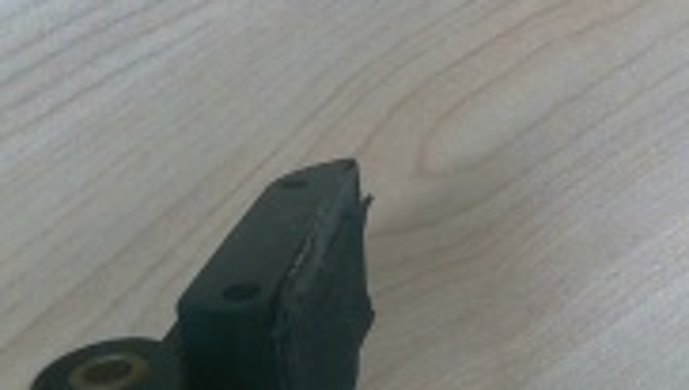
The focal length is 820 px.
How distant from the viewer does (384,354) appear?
16.1 cm

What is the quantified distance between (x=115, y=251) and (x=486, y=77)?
0.08 meters

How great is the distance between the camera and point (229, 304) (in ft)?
0.26

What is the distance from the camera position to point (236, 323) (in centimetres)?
7.9

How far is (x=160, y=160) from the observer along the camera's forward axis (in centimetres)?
16.4

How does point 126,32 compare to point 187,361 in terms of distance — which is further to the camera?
point 126,32

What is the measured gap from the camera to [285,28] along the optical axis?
163 mm

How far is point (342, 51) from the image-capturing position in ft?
0.53

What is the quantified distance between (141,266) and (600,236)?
8.8 cm

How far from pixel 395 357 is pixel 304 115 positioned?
50 mm

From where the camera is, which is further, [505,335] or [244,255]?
[505,335]

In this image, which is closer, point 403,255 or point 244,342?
point 244,342

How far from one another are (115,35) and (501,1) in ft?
0.24

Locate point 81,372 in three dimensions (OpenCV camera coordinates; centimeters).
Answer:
(-2.3, 1.6, 8.0)

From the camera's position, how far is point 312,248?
0.299ft

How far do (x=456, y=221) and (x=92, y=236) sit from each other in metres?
0.07

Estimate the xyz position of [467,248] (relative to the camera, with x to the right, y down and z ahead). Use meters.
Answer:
(0.024, 0.010, 0.160)

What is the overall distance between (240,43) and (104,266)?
0.05 meters

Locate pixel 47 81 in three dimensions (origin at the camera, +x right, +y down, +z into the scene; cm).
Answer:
(-5.3, -2.1, 16.6)

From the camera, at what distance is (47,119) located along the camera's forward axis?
0.545ft

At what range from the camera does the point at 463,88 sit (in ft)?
0.53
